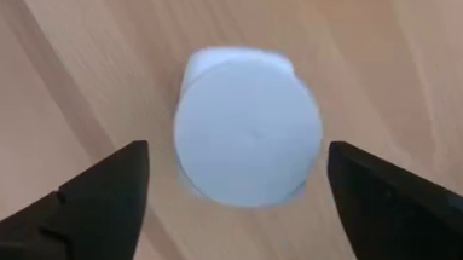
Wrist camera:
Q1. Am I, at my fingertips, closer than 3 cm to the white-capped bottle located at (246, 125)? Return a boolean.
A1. true

